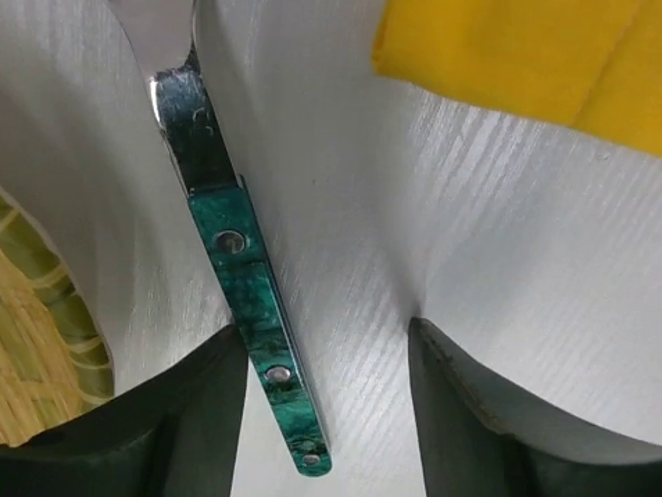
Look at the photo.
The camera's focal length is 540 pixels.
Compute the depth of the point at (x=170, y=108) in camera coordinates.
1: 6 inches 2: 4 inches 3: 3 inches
2: 4 inches

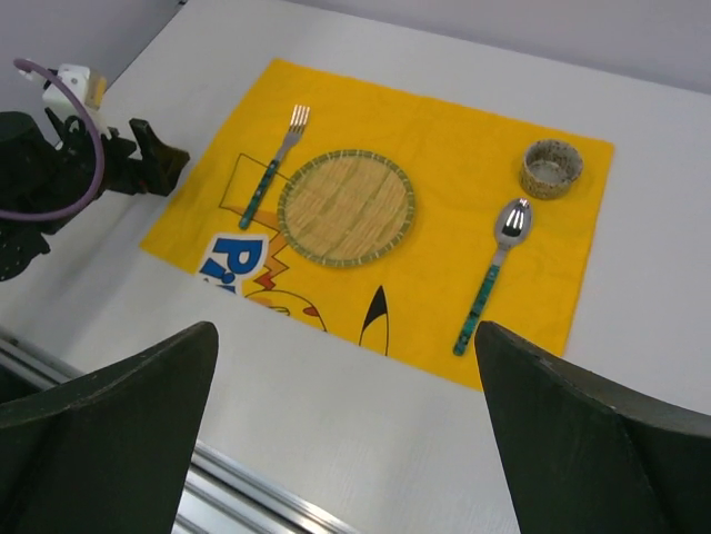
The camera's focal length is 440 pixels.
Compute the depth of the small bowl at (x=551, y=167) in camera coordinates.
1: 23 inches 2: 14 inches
1: 23 inches

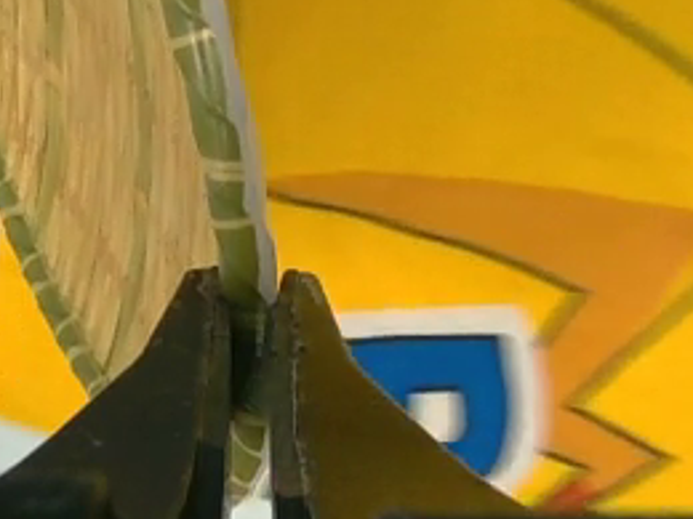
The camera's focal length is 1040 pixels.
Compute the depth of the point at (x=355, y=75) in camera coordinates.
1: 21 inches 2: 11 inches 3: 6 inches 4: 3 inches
2: 11 inches

